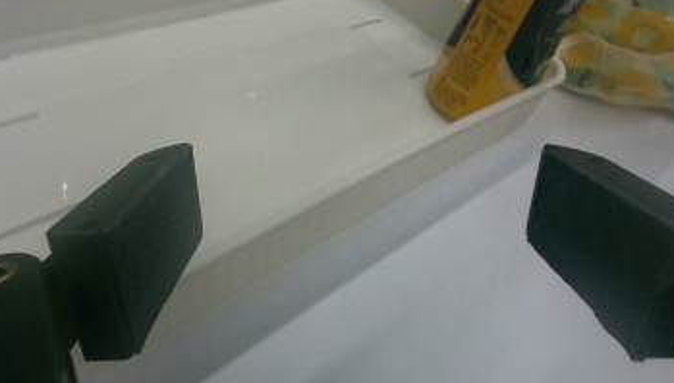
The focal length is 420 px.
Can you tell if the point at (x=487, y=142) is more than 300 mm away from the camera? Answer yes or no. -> no
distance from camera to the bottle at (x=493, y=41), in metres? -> 0.210 m
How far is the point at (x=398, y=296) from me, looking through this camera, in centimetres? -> 17.2 cm
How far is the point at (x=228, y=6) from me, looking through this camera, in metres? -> 0.287 m
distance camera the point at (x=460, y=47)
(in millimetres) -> 227 mm
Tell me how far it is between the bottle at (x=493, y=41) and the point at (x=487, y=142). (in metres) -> 0.055 m
